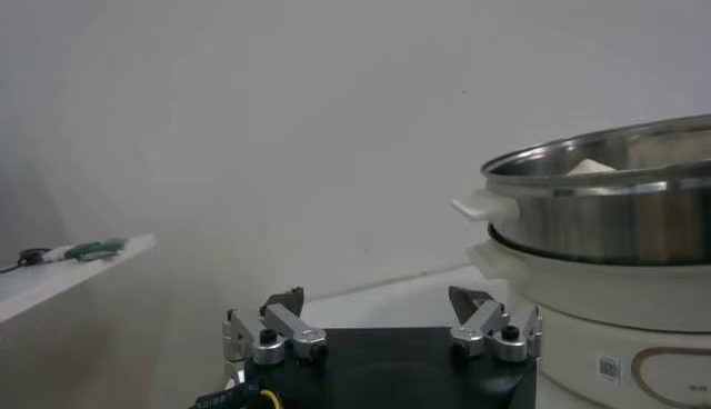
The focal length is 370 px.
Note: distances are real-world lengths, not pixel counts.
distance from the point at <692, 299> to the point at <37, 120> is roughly 0.96 m
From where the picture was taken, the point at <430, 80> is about 0.66 m away.
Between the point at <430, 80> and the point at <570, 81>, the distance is 0.26 m.
